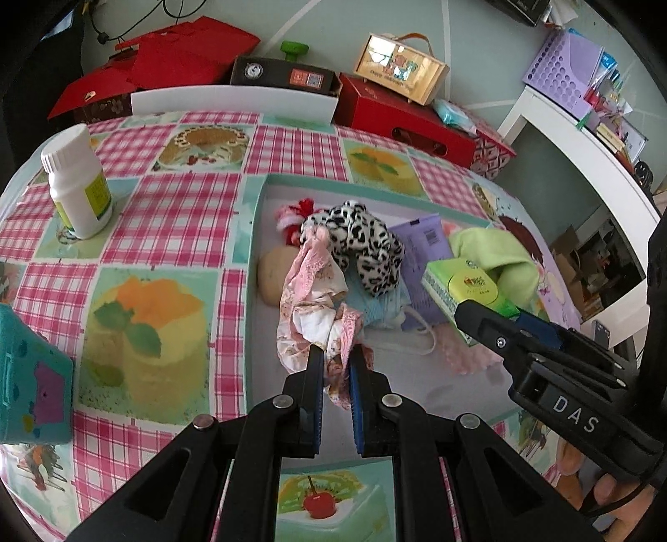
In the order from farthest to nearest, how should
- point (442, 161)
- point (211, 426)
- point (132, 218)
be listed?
point (442, 161)
point (132, 218)
point (211, 426)

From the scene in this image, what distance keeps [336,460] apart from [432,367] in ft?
0.346

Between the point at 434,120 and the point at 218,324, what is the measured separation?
603mm

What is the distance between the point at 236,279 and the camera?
0.188 meters

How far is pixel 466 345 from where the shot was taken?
20.4cm

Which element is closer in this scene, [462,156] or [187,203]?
[187,203]

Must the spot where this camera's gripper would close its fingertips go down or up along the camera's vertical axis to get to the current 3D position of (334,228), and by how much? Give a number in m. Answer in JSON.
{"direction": "up", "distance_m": 0.073}

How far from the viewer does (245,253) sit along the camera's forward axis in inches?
7.94

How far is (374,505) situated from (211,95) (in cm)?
57.7

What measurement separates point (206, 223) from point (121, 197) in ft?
0.396

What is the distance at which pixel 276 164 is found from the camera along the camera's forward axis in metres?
0.272

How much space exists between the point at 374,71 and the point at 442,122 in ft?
0.702

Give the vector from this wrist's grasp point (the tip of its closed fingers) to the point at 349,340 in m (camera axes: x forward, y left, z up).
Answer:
(-0.022, -0.008, 0.011)

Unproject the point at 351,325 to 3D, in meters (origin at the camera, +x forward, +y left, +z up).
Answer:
(0.111, -0.008, -0.017)

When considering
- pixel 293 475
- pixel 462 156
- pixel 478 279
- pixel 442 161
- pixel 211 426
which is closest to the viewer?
pixel 211 426

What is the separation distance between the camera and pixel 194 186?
0.740ft

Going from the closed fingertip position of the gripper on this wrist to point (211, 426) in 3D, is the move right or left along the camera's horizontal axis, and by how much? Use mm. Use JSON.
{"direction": "left", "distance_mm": 37}

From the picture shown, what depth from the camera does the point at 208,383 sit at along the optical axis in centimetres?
14.5

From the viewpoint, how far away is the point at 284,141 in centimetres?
30.3

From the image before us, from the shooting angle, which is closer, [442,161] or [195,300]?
[195,300]

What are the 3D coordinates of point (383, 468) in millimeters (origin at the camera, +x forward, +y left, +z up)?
(143, -35, -126)

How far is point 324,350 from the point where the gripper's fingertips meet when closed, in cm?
1.9

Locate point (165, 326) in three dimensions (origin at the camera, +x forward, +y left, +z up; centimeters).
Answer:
(15.3, 11.9, -2.8)

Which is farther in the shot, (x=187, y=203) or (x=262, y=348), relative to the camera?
(x=187, y=203)

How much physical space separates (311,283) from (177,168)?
0.237m

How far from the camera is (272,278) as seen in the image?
6.84 inches

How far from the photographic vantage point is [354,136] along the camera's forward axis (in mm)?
357
